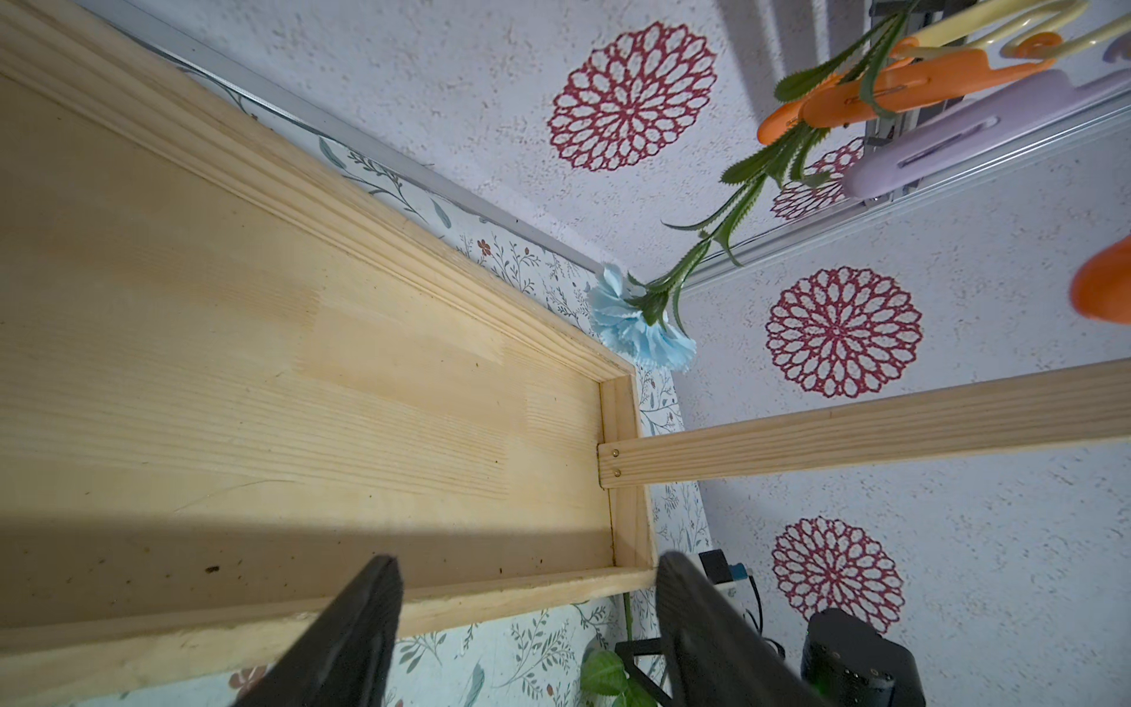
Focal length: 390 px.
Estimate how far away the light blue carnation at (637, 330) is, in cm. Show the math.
Actual size ≈ 7.0 cm
Endpoints: (595, 288), (677, 370)
Size in pixels = sqrt((677 - 595)^2 + (370 - 288)^2) = 116 px
Depth = focal length * actual size / size in pixels = 390 * 7.0 / 116 = 23.5 cm
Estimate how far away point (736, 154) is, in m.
0.500
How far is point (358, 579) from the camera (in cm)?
8.2
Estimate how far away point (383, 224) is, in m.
0.263
